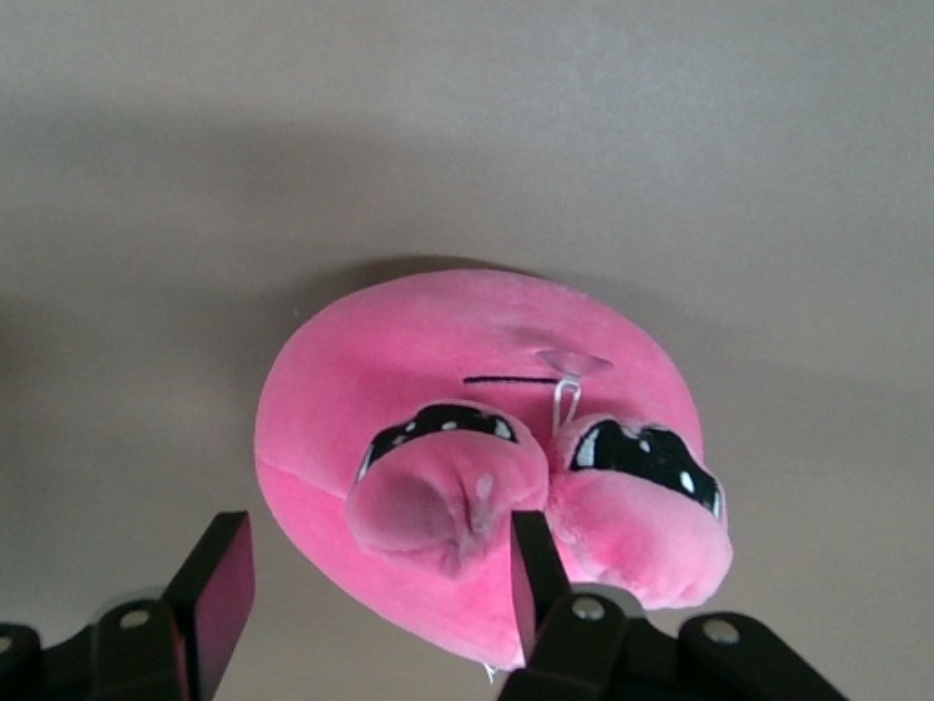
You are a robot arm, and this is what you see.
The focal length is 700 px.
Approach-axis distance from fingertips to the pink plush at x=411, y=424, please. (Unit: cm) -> Around 4.1 cm forward.
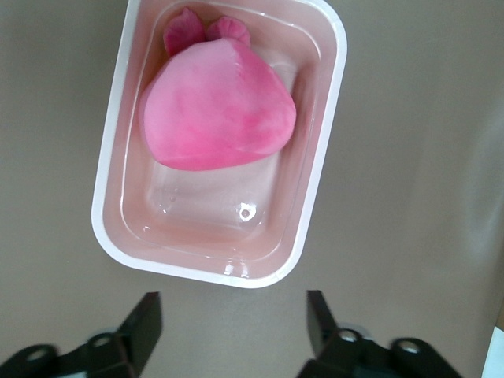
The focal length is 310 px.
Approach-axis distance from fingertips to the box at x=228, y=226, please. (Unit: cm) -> Around 30.3 cm forward.
